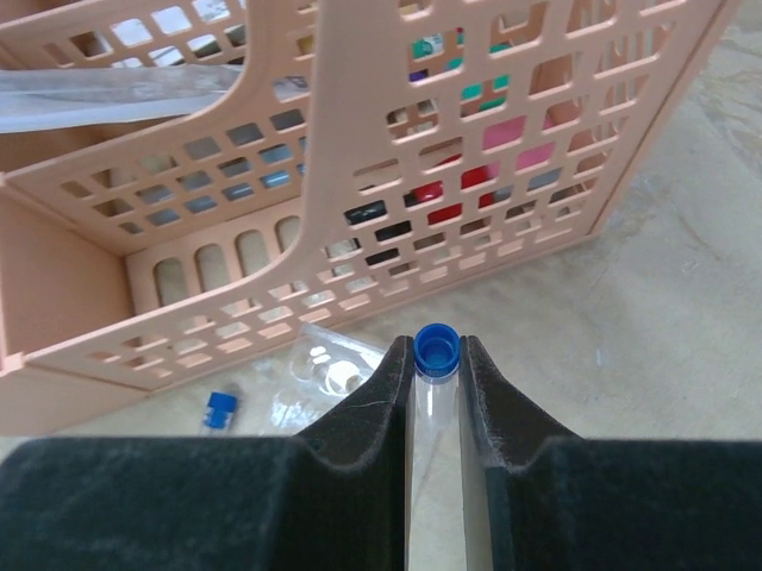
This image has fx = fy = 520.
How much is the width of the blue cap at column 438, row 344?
0.5 inches.

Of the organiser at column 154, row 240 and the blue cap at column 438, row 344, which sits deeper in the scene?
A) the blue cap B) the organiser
B

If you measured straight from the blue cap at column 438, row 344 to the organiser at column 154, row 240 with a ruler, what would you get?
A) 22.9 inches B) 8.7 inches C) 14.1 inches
B

